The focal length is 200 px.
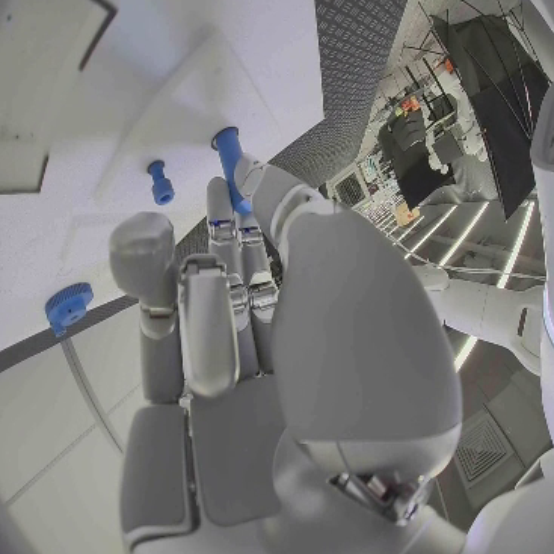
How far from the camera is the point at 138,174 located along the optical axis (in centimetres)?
10.5

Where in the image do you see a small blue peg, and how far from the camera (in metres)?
[160, 181], 0.108 metres

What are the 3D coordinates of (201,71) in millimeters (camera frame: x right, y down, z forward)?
(-37, -75, 72)

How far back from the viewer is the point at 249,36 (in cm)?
6.7

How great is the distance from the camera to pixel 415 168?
2102 mm

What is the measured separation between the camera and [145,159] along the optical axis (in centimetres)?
9.8

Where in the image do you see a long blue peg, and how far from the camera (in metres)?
[227, 160], 0.125 metres

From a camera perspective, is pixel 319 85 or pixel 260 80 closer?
pixel 260 80

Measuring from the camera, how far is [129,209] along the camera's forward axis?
0.421 feet

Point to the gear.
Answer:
[70,307]

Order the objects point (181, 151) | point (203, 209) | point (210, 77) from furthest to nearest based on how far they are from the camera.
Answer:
point (203, 209) → point (181, 151) → point (210, 77)

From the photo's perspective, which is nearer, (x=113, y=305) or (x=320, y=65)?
(x=320, y=65)

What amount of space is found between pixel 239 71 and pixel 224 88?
0.036 ft

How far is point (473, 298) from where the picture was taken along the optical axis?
0.286m

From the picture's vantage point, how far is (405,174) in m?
2.137

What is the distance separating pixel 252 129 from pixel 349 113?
0.516 feet

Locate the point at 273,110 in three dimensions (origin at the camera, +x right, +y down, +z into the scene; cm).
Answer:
(-0.4, -10.1, 13.3)

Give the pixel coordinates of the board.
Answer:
[76, 56]

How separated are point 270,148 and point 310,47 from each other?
0.101 meters

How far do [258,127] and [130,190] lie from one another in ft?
0.336

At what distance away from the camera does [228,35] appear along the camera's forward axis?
6.2cm
